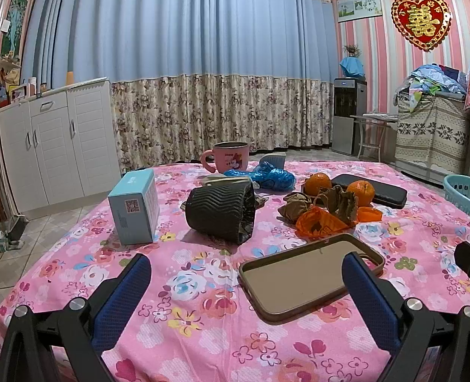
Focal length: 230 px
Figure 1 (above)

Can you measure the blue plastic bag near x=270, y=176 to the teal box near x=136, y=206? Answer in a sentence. The straight-line distance between the blue plastic bag near x=270, y=176 and the teal box near x=136, y=206 is 0.245 meters.
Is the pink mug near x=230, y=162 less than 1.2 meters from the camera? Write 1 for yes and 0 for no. 1
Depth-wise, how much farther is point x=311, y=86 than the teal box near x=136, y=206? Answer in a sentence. The extra depth of point x=311, y=86 over the teal box near x=136, y=206 is 2.494 meters.
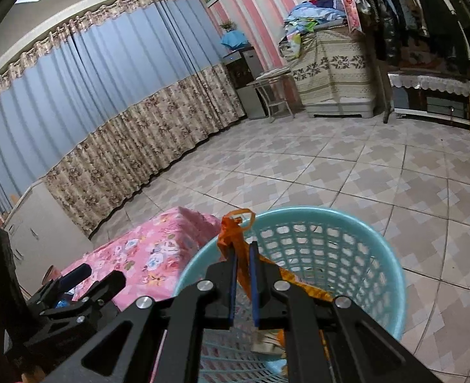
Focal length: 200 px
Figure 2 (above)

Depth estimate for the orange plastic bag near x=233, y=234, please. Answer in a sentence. The distance from the camera to the orange plastic bag near x=233, y=234 is 0.112 meters.
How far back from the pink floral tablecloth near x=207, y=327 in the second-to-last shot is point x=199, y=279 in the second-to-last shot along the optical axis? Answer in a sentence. Relative to the pink floral tablecloth near x=207, y=327 in the second-to-last shot, point x=199, y=279 in the second-to-last shot is further back by 0.054 meters.
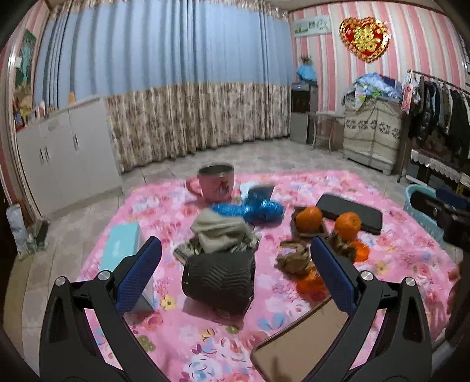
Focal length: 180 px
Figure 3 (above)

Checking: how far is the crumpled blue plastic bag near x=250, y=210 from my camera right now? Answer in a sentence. The distance from the camera to the crumpled blue plastic bag near x=250, y=210 is 0.318 meters.
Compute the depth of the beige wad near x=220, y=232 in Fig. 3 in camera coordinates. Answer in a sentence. From where the picture was taken, the beige wad near x=220, y=232 in Fig. 3 is about 0.262 meters away.
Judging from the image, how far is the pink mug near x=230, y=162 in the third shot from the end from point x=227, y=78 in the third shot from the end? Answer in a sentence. Taking depth into account, the pink mug near x=230, y=162 in the third shot from the end and point x=227, y=78 in the third shot from the end are 2.202 meters apart.
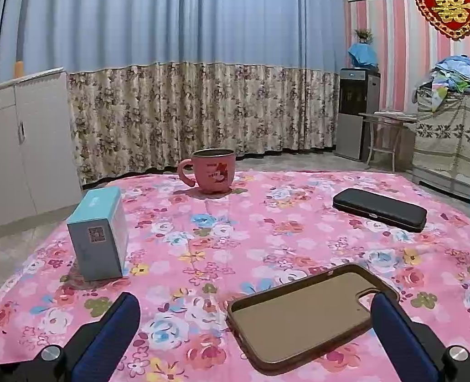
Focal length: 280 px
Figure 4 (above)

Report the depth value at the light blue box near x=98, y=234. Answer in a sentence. As far as I can tell, the light blue box near x=98, y=234 is 0.252 meters from the camera.
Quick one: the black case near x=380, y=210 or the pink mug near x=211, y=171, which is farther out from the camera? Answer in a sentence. For the pink mug near x=211, y=171 versus the black case near x=380, y=210, the deeper object is the pink mug.
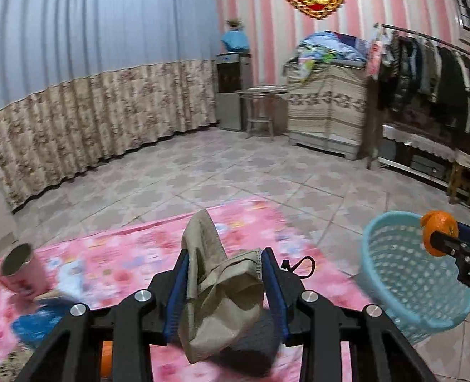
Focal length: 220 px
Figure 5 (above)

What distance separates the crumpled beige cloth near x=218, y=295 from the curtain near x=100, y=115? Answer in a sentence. The distance from the crumpled beige cloth near x=218, y=295 to the curtain near x=100, y=115 is 2.336 meters.
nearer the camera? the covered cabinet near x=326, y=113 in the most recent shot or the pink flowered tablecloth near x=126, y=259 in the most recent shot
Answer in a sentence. Out of the covered cabinet near x=326, y=113 in the most recent shot and the pink flowered tablecloth near x=126, y=259 in the most recent shot, closest to the camera is the pink flowered tablecloth.
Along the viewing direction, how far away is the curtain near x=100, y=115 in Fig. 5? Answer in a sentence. From the lens, the curtain near x=100, y=115 in Fig. 5 is about 1.833 meters away.
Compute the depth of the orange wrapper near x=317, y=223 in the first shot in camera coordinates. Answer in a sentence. The z-distance from the camera to the orange wrapper near x=317, y=223 in the first shot is 0.272 meters.
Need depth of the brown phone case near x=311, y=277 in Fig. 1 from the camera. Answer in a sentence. As far as I can tell, the brown phone case near x=311, y=277 in Fig. 1 is 0.206 meters from the camera.
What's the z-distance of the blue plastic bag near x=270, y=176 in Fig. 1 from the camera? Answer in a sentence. Seen from the camera, the blue plastic bag near x=270, y=176 in Fig. 1 lies at a depth of 0.419 meters.
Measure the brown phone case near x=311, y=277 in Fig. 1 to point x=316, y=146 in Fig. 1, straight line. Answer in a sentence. Point x=316, y=146 in Fig. 1 lies at a distance from the brown phone case near x=311, y=277 in Fig. 1 of about 3.251 meters.
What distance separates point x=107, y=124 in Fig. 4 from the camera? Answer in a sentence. Point x=107, y=124 in Fig. 4 sits 2.112 meters from the camera.
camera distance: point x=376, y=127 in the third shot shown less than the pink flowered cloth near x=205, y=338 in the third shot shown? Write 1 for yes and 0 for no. 0
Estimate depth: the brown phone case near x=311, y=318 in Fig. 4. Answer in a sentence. From the lens, the brown phone case near x=311, y=318 in Fig. 4 is about 0.206 meters away.
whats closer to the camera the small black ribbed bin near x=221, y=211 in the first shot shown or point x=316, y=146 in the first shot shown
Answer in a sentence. Depth-wise, of the small black ribbed bin near x=221, y=211 in the first shot shown and point x=316, y=146 in the first shot shown, the nearer is the small black ribbed bin near x=221, y=211 in the first shot shown.
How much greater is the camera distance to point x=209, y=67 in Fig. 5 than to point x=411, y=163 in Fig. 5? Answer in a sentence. Depth-wise, point x=209, y=67 in Fig. 5 exceeds point x=411, y=163 in Fig. 5 by 1.091 meters.
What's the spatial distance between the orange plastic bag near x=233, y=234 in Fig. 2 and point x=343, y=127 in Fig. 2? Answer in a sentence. The estimated distance from point x=343, y=127 in Fig. 2 to the orange plastic bag near x=233, y=234 in Fig. 2 is 1.715 meters.
